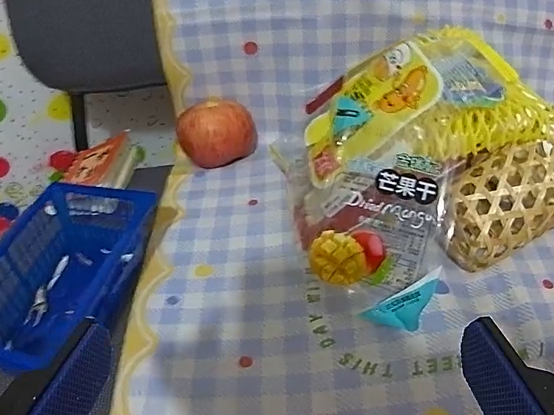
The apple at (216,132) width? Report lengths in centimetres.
From the image, the width of the apple at (216,132) is estimated at 8.0 centimetres.
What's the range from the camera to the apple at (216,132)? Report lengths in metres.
The distance from the camera to the apple at (216,132) is 0.448 metres.
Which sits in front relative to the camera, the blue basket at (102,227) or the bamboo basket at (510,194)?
Checking the blue basket at (102,227) against the bamboo basket at (510,194), the one with less depth is the bamboo basket.
